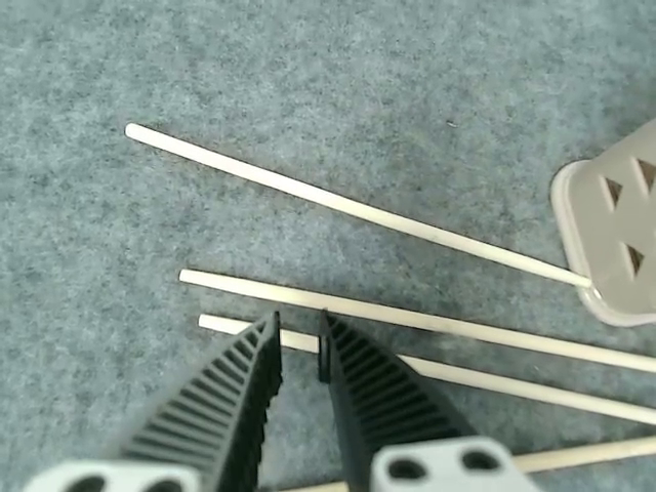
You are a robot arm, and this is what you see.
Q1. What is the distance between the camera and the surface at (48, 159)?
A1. 169 mm

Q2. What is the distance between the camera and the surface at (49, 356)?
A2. 153 mm

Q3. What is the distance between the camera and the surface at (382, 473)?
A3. 68 mm

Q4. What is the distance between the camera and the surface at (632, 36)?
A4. 201 mm

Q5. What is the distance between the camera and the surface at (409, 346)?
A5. 162 mm

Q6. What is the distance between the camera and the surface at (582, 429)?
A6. 159 mm

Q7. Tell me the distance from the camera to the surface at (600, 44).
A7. 199 mm

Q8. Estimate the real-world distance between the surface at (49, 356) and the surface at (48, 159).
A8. 71 mm

